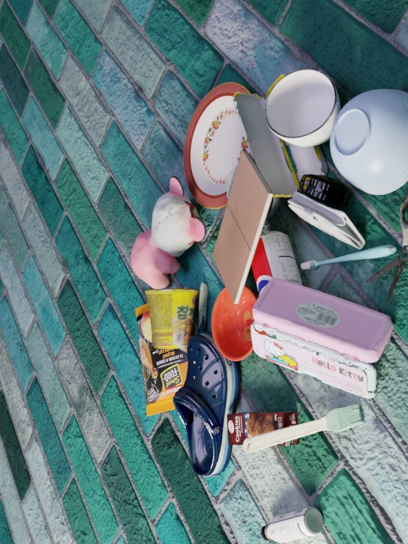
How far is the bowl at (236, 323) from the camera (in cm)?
116.8
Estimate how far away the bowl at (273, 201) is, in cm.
115.9
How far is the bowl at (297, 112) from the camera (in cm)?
105.2
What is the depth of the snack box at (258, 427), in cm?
112.9
